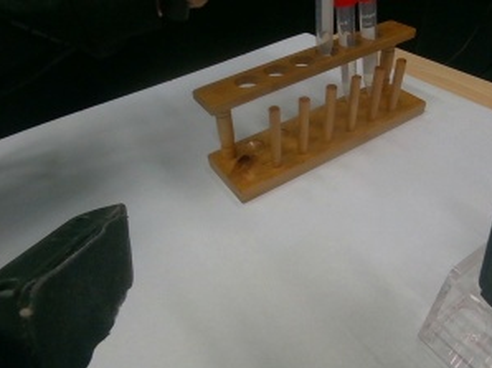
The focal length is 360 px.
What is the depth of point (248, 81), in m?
0.314
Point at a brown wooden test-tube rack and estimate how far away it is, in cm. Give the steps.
Location: (255, 162)
Edge pixels: (222, 144), (402, 78)
Size in the image = √((402 − 222)² + (144 − 78)²) = 192 px
Physical size ≈ 19.2 cm
Distance = focal length × physical size ÷ size in the image = 360 × 19.2 ÷ 192 = 36.0 cm
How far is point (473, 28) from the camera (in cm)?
131.7
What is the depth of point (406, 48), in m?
1.386
